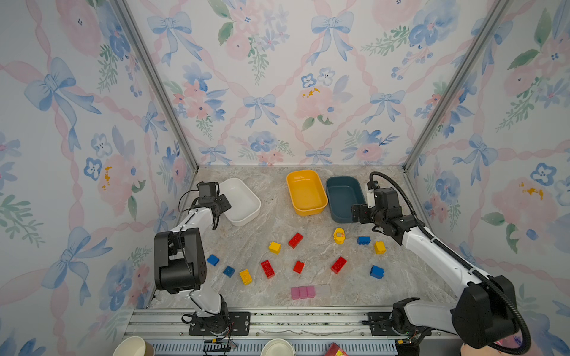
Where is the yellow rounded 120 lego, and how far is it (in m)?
(339, 233), 0.946 m
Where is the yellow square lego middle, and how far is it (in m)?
(274, 247), 0.909 m
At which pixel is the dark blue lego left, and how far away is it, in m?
(229, 271), 0.858 m
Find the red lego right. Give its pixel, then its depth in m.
(340, 261), 0.880 m
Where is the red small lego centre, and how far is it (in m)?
(299, 265), 0.881 m
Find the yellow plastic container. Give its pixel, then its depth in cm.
(308, 195), 109.2 cm
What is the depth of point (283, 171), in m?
1.217
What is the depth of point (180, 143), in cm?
110.0
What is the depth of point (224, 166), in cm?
123.5
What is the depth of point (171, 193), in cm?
104.6
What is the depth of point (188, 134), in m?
1.107
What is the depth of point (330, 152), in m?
1.203
